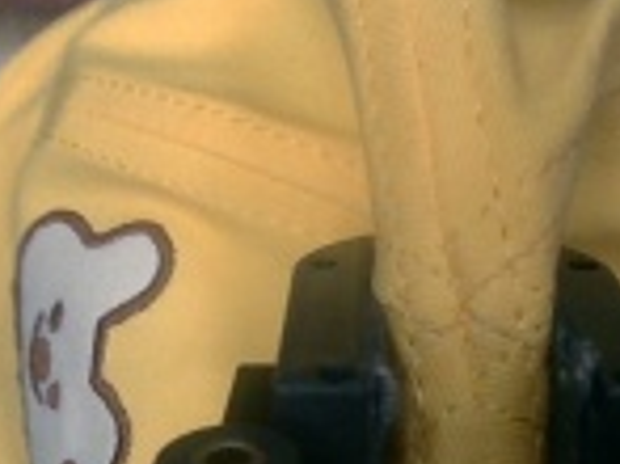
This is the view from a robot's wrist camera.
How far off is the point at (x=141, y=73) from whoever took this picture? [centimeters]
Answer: About 13.1 cm.
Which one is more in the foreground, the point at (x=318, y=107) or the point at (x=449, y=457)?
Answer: Closer: the point at (x=449, y=457)
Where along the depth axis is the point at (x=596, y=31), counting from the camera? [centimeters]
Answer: It's 9.7 cm away.
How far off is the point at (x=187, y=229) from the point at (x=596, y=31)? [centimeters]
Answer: My estimate is 5.8 cm.
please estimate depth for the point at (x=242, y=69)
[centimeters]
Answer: Approximately 12.3 cm.
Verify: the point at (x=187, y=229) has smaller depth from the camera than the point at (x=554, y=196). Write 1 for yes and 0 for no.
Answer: 0
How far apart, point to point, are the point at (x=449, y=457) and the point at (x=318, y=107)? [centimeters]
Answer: About 5.0 cm.
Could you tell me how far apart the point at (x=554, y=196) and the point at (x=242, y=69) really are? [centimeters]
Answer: Around 5.0 cm.
